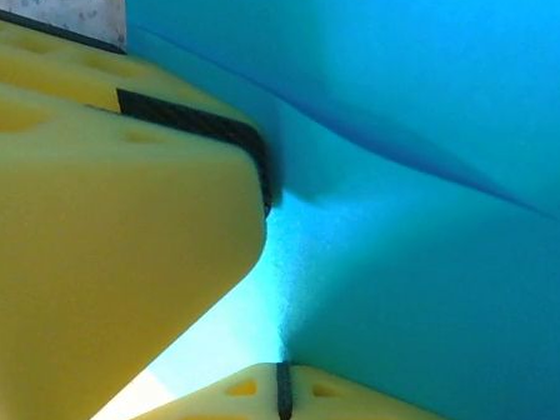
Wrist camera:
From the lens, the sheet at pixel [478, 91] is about five centimetres away.
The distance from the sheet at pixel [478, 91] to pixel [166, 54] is five centimetres.
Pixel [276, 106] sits seven centimetres from the camera.
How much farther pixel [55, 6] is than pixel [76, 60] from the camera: three centimetres.
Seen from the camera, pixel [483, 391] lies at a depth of six centimetres.
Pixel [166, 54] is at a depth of nine centimetres.
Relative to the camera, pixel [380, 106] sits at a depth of six centimetres.
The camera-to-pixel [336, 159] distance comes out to seven centimetres.
